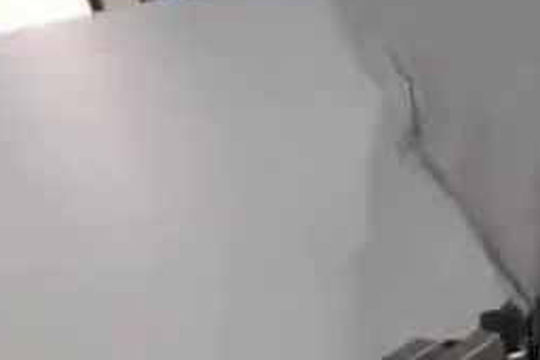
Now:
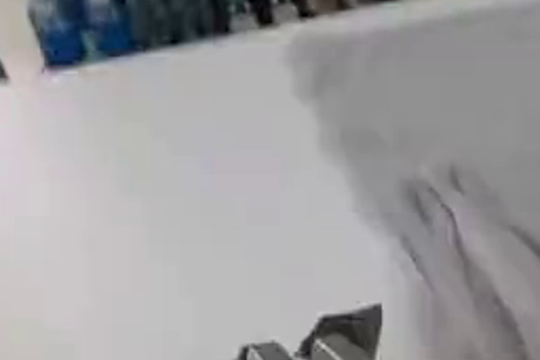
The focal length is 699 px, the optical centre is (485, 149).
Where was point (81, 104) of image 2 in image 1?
[160, 16]
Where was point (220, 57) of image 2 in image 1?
out of view
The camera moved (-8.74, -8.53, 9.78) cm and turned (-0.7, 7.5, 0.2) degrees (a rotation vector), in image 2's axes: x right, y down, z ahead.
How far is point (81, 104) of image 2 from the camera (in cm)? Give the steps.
Same point in image 1: (160, 16)
Lens distortion: small
With the camera's turn undone = (160, 16) rotated by (0.7, -7.5, -0.2) degrees = (39, -2)
Disparity in y = -2 - 104 = -106 px
Pixels from centre = -2 - 149 = -151 px
Depth = (focal length * move down - pixels from centre * move ahead) / disparity = (699 * (-8.53) - (-151) * 9.78) / (-106) = (-5962.47 - (-1476.78)) / (-106) = -4485.69 / (-106) = 42.3 cm
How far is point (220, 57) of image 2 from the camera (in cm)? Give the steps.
Same point in image 1: out of view, so can't triangulate
Depth ≈ 46.3 cm
